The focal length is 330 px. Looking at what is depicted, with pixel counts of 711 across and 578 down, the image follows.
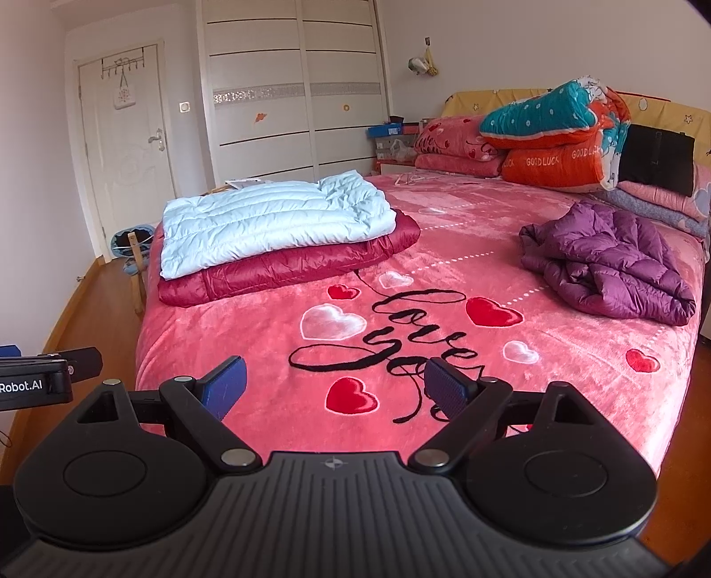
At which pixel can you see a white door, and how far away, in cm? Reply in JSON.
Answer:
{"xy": [127, 151], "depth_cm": 203.6}

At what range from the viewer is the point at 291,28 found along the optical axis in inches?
78.14

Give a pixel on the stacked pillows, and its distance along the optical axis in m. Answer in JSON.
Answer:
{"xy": [551, 134], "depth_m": 0.997}

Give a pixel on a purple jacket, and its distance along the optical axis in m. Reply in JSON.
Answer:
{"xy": [609, 262], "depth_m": 0.300}

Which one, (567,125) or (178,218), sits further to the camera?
(567,125)

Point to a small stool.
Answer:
(133, 249)

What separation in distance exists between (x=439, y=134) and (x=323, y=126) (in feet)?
3.46

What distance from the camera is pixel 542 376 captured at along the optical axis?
24.9cm

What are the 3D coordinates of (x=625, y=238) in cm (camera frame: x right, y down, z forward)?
(39.0, -7.7, 33.5)

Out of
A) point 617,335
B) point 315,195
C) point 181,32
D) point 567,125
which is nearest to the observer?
point 617,335

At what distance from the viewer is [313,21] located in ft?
6.63

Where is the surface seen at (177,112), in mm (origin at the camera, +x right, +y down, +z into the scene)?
(-1350, -1448, 2100)

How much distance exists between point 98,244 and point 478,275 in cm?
279.3

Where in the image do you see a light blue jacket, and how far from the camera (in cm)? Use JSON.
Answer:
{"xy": [271, 220], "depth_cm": 42.5}

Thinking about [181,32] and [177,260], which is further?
[181,32]

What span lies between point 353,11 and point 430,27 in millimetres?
737

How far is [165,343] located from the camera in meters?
0.34

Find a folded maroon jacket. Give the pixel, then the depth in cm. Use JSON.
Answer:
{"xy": [285, 267], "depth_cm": 44.2}

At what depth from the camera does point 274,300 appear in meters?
0.42

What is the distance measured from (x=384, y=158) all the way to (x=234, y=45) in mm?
1552

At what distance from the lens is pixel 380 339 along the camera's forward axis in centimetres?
33.4

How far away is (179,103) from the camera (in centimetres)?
207.5

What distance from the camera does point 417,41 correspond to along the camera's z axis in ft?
6.80
